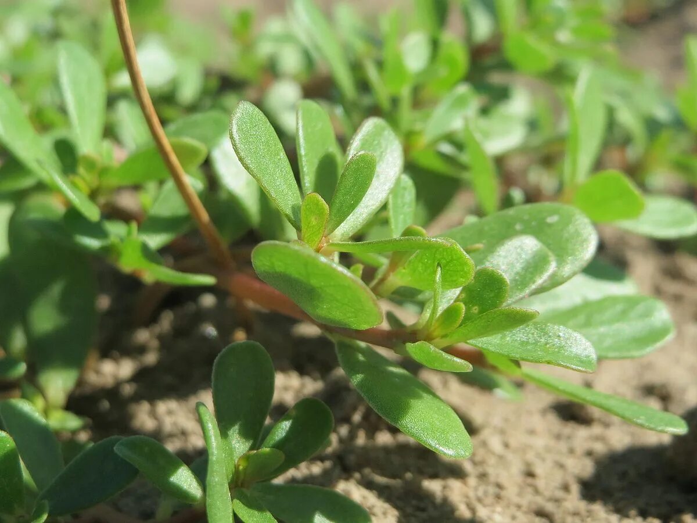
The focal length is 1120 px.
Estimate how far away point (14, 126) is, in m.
0.148
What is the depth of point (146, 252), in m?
0.146
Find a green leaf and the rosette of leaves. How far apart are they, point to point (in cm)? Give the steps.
Green leaf: pixel (53, 301), depth ≈ 15.9 cm
Rosette of leaves: pixel (439, 279), depth ≈ 12.6 cm
Gap across the image ≈ 5.2 cm
Depth gap = 15.9 - 12.6 = 3.3 cm
Distance = √(gap across the image² + depth gap²) = √(5.2² + 3.3²) = 6.2 cm
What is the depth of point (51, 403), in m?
0.153
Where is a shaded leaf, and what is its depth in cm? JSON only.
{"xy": [610, 404], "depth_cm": 13.5}
